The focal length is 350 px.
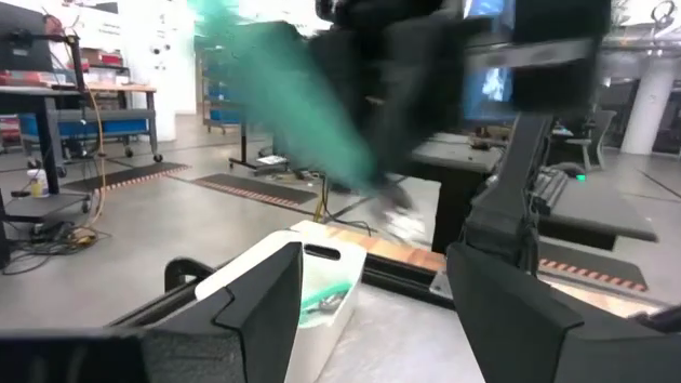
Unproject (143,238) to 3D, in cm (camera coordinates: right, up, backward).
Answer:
(-143.9, -34.3, -255.5)

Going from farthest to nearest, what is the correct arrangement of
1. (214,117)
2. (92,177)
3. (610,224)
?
1. (214,117)
2. (92,177)
3. (610,224)

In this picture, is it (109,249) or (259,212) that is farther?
(259,212)

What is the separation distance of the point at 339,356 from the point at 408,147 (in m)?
0.299

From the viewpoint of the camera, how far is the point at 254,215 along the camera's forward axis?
3.114 metres

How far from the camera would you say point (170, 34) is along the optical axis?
5544 millimetres

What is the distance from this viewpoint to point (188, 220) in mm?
2940

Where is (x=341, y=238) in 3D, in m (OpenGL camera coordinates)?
(0.001, -0.090, -0.673)

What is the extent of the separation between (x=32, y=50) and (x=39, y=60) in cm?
8.3

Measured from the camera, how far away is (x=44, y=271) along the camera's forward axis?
2061mm

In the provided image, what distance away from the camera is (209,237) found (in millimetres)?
2651

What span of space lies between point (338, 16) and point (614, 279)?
9.866 feet

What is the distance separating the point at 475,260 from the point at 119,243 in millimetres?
2870

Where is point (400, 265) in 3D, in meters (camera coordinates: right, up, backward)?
(0.099, -0.122, -0.573)

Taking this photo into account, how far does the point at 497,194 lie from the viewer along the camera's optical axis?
43.5 cm

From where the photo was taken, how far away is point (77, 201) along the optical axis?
278.2cm

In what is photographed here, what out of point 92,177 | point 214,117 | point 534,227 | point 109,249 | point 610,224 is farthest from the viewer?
point 214,117

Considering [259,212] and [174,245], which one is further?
[259,212]

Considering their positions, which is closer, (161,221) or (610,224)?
(610,224)

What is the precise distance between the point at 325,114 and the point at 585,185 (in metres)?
1.143

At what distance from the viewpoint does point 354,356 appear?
38.5 cm

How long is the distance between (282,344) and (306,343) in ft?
0.830

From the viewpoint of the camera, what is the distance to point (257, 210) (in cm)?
326.2
